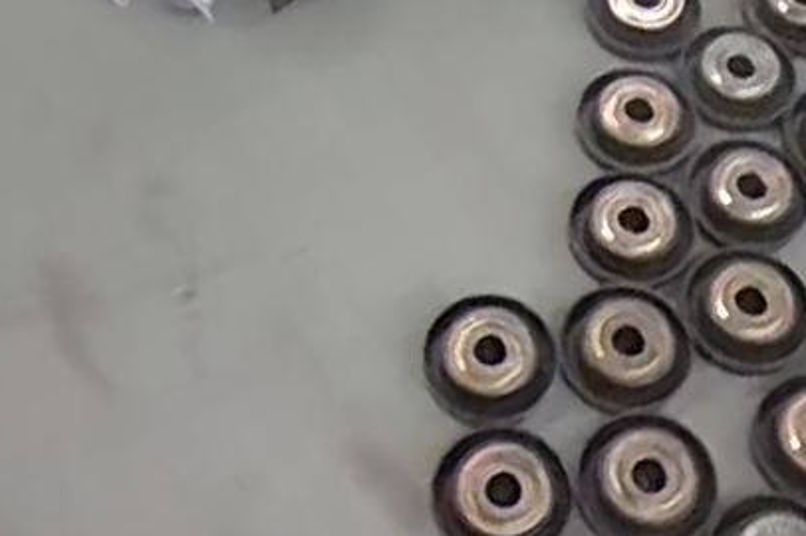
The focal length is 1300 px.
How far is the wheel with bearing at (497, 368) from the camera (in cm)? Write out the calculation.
Endpoints: (424, 360), (554, 360)
Physical size: about 3.2 cm
Apparent size = 554 - 424 = 130 px
Distance from the camera = focal length * physical size / apparent size = 1300 * 3.2 / 130 = 32.0 cm
